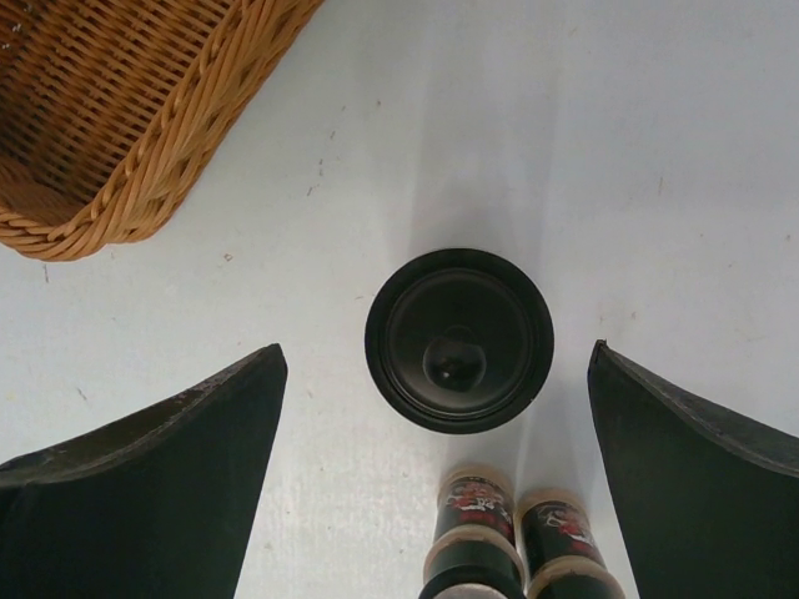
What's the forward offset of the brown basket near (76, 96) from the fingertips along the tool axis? 17.8 cm
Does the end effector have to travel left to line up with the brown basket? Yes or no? yes
